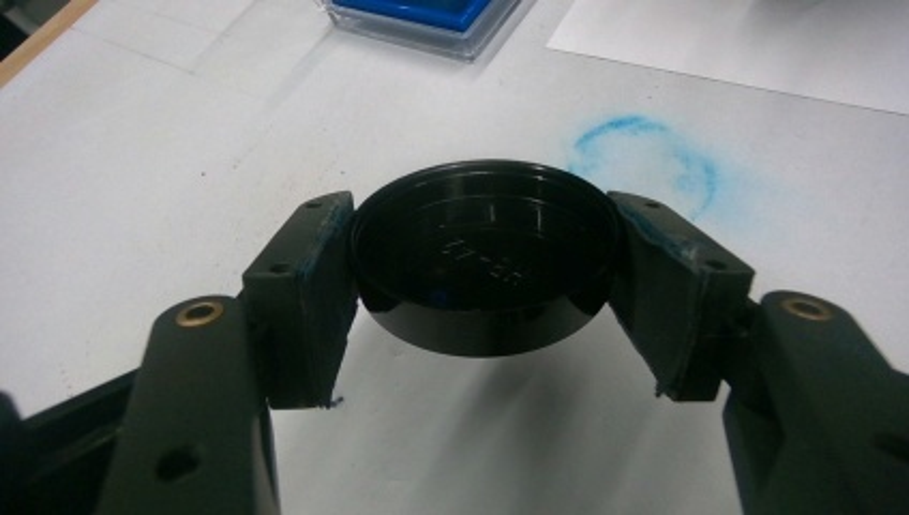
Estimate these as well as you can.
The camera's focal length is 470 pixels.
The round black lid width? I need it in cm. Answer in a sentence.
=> To fit around the round black lid, the fingers should spread 4.7 cm.
